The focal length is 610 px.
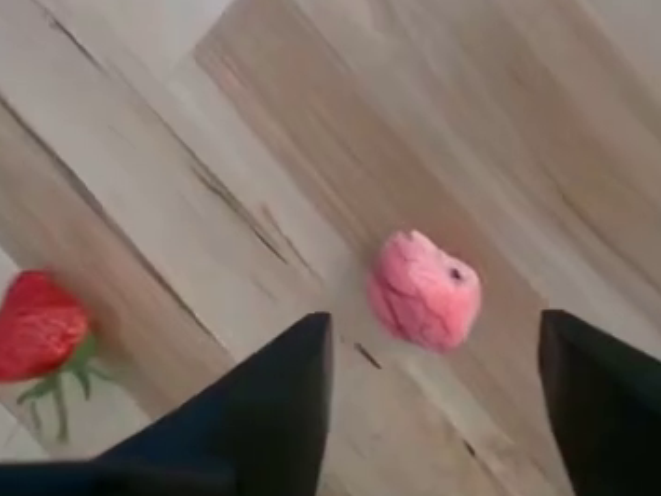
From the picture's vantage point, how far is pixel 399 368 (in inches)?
7.07

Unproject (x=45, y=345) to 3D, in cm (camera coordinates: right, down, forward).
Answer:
(-8.7, 3.0, 19.1)

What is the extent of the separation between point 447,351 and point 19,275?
15.1 cm

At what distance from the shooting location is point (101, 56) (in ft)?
0.59

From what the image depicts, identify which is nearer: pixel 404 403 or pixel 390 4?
pixel 390 4

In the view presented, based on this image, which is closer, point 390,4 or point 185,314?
point 390,4

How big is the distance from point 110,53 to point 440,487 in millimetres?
166

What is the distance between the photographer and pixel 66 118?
19.2cm

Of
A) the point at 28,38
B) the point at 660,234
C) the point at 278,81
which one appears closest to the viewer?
the point at 660,234

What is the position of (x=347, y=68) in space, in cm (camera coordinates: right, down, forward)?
(0.5, -4.8, 15.8)

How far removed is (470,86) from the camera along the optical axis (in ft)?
0.49

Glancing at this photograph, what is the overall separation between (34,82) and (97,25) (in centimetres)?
3.1

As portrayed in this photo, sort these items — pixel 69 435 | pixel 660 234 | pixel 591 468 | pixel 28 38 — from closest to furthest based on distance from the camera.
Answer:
pixel 591 468 → pixel 660 234 → pixel 28 38 → pixel 69 435

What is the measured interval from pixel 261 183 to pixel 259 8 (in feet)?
0.16

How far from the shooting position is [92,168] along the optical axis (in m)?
0.19

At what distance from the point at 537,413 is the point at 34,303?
0.16m

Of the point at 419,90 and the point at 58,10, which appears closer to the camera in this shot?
the point at 419,90

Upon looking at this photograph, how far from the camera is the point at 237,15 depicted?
0.16 meters

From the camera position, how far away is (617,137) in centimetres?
14.2

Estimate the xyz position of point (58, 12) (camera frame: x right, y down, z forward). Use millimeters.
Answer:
(-80, -70, 181)

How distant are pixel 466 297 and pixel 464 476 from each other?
0.215 feet

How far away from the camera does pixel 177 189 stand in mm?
186

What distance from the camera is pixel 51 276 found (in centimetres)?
21.3
